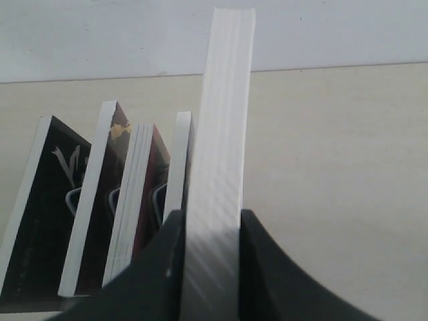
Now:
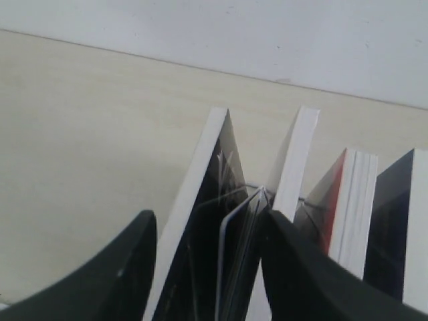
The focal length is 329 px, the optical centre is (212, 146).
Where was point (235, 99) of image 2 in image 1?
[123, 99]
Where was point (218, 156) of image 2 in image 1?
[53, 152]
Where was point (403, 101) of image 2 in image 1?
[255, 68]
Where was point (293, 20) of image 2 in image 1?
[139, 25]
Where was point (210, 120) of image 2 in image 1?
[40, 128]
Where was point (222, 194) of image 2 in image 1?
[76, 180]
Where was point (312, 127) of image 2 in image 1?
[112, 115]
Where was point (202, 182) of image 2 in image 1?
[37, 174]
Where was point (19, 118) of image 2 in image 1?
out of view
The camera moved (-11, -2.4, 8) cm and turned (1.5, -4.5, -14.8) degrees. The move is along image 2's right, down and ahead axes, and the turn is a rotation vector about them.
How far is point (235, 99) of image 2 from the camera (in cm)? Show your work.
Same point in image 1: (123, 99)
Lens distortion: small
Corrected for the turn = (123, 99) rotated by (-1.5, 4.5, 14.8) degrees = (164, 91)
Shift in x = 164 − 235 = -71 px
Pixels from centre = 164 − 212 = -48 px
Depth = (focal length × move right − pixels from centre × move ahead) / shift = (329 × (-11) − (-48) × 8) / (-71) = (-3619 − (-384)) / (-71) = -3235 / (-71) = 45.6 cm
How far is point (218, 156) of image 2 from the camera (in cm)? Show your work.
Same point in image 1: (53, 152)
Lens distortion: small
Corrected for the turn = (53, 152) rotated by (-1.5, 4.5, 14.8) degrees = (86, 124)
Shift in x = 86 − 218 = -132 px
Pixels from centre = 86 − 212 = -126 px
Depth = (focal length × move right − pixels from centre × move ahead) / shift = (329 × (-11) − (-126) × 8) / (-132) = (-3619 − (-1008)) / (-132) = -2611 / (-132) = 19.8 cm
